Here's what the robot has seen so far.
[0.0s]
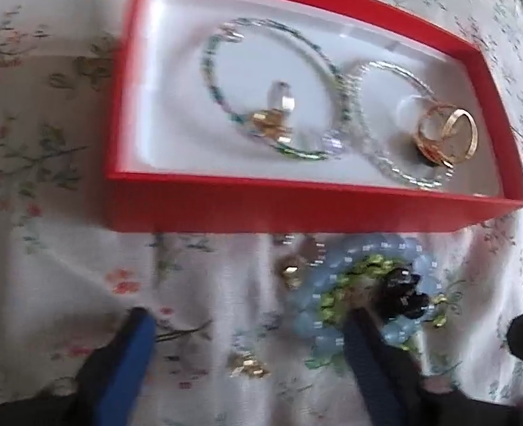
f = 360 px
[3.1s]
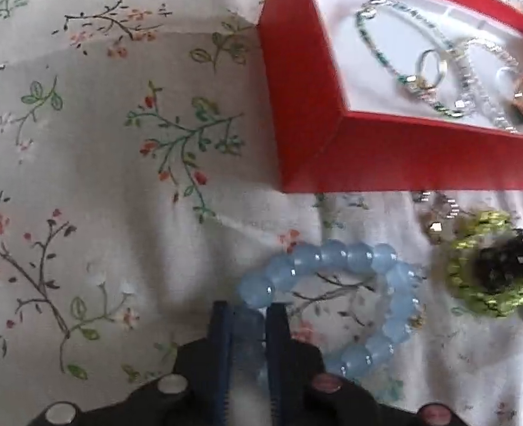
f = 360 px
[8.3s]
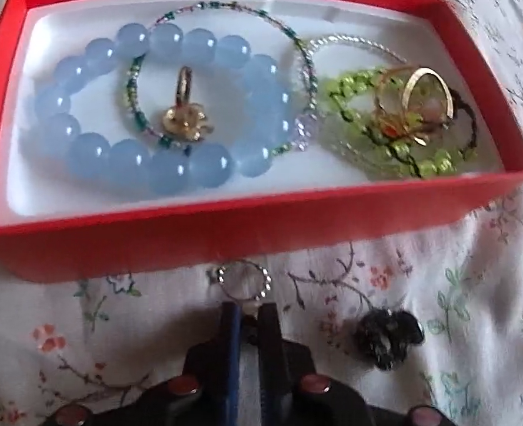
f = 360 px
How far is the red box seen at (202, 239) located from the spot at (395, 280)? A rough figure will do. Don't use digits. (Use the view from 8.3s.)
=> Nine centimetres
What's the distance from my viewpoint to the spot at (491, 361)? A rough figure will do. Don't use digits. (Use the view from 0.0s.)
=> Seventeen centimetres
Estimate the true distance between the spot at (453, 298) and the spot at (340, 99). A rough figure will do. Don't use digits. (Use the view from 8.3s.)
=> Ten centimetres
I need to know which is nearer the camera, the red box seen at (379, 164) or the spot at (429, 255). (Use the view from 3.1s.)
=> The red box seen at (379, 164)
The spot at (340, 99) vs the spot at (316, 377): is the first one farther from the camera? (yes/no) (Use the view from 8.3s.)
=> Yes
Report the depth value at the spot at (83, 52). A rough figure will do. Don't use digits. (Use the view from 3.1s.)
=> Fourteen centimetres
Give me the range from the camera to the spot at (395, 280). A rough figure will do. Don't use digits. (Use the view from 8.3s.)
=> Fourteen centimetres
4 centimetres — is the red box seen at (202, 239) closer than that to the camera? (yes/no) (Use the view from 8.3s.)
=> No
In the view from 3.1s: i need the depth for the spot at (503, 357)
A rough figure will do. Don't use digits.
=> Fourteen centimetres
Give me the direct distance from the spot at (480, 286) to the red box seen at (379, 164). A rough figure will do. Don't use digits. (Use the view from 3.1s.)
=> Nine centimetres
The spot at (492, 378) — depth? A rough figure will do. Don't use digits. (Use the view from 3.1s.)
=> Fourteen centimetres
